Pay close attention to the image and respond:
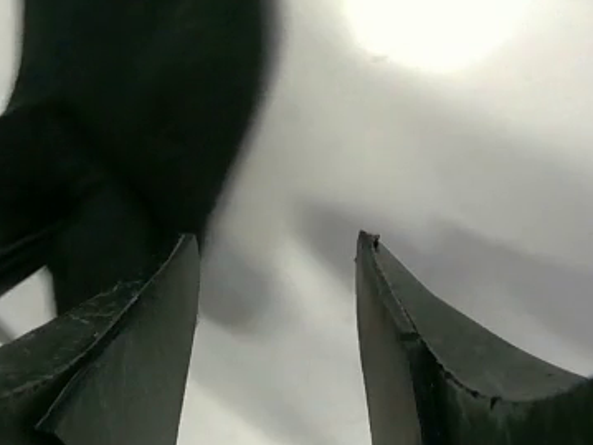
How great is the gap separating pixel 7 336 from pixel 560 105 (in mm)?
274

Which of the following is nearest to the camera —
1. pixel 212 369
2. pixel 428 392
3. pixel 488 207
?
pixel 428 392

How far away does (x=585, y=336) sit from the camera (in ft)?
0.523

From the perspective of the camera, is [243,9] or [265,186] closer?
[243,9]

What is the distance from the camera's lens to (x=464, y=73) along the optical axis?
0.146 m

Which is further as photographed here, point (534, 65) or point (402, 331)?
point (534, 65)

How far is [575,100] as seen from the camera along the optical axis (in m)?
0.137

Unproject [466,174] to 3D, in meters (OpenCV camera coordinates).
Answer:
(0.041, -0.012, 0.157)

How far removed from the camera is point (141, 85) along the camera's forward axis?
185 mm

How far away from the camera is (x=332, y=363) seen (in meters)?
0.207

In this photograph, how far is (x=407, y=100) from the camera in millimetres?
157

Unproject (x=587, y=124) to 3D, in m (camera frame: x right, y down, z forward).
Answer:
(0.062, -0.021, 0.138)

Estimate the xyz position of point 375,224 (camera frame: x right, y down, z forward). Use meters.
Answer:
(0.021, 0.000, 0.177)

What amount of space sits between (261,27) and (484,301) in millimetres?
92

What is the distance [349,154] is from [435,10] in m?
0.045

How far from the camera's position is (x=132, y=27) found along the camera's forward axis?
0.179 m

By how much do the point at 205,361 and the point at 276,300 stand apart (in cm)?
4.9

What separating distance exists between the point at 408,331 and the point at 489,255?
79 millimetres

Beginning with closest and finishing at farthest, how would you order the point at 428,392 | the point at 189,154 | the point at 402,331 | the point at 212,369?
the point at 428,392 → the point at 402,331 → the point at 189,154 → the point at 212,369

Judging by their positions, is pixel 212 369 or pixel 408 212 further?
pixel 212 369

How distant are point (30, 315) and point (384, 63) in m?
0.212

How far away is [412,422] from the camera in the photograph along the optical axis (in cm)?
7.7

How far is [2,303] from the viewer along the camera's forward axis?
11.90 inches
